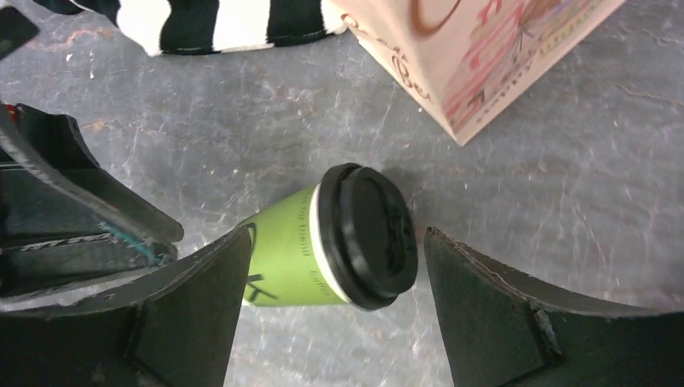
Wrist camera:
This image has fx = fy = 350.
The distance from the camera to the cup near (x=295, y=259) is 19.2cm.
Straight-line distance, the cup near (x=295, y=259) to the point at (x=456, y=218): 11.7cm.
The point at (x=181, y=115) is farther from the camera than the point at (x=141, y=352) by 26.5cm.
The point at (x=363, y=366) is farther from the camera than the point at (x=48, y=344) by 21.5cm.
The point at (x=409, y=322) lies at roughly 25.1cm from the camera.
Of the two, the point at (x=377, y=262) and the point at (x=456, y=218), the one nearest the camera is the point at (x=377, y=262).
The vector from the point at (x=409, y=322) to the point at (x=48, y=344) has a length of 23.3cm.
